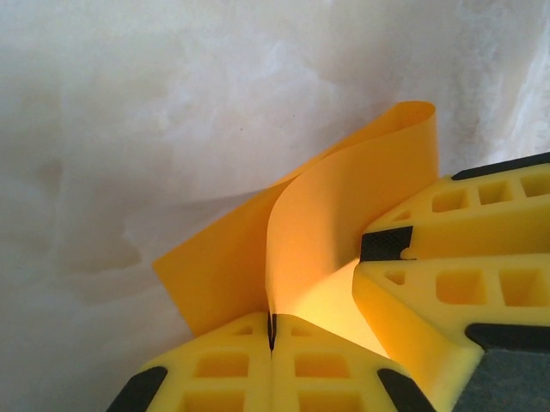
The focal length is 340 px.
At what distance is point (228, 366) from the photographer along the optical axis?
0.073 meters

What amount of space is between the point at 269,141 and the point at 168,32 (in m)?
0.033

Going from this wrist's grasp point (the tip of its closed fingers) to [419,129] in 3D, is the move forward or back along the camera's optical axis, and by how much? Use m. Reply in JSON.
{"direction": "forward", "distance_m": 0.019}

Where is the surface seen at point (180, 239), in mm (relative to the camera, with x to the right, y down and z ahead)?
(-20, 7, 75)

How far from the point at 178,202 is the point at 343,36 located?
63 mm

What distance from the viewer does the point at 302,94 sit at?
0.286ft

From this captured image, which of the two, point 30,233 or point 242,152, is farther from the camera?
point 242,152

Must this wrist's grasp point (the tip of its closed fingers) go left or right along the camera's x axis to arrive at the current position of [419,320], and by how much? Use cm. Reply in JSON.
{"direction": "right", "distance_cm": 3.3}

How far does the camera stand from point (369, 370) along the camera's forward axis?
0.063 meters

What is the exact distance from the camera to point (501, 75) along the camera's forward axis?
0.156m

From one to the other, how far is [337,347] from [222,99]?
59 mm

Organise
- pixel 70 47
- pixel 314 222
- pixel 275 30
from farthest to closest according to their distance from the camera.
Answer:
pixel 314 222 > pixel 275 30 > pixel 70 47

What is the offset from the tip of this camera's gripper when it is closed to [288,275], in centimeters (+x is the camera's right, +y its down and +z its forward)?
(0.5, -1.5, 0.2)

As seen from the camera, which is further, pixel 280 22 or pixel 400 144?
pixel 400 144

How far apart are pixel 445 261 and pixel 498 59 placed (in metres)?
0.119

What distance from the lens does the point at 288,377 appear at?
0.061 m

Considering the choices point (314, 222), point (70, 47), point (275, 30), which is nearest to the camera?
point (70, 47)

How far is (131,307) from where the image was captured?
7.1 centimetres

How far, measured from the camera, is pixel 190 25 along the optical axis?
66mm

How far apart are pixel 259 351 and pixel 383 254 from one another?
0.057 m

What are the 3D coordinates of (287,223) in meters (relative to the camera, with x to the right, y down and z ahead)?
(0.005, 0.004, 0.092)

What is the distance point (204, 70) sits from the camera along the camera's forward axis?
0.070 meters

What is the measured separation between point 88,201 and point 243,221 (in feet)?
0.115

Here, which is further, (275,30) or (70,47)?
(275,30)

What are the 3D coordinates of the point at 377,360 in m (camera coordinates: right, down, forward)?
(0.021, 0.030, 0.066)

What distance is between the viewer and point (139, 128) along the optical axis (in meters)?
0.065

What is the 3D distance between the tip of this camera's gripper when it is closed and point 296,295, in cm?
1.3
